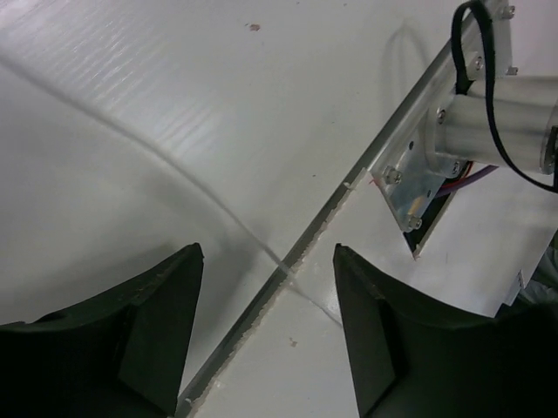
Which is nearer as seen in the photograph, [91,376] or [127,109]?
[91,376]

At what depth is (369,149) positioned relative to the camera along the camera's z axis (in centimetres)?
23.6

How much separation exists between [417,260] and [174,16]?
28.6 centimetres

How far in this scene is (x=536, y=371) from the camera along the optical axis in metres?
0.036

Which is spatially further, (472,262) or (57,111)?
(472,262)

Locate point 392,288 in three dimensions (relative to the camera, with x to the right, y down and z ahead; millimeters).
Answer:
(30, 21, 92)

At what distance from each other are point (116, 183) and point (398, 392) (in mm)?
122

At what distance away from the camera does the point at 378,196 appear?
249mm

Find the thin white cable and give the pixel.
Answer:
(221, 205)

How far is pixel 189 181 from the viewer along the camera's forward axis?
0.514 ft

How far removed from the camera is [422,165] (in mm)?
267

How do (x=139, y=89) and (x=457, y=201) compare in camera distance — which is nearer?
(x=139, y=89)

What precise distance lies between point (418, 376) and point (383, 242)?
220mm

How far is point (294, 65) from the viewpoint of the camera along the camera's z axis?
17.6 cm

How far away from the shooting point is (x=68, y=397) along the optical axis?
61 millimetres

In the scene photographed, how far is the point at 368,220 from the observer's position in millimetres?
251

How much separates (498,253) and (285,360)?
40.9cm

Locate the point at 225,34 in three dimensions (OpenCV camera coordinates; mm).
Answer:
(-25, -76, 148)
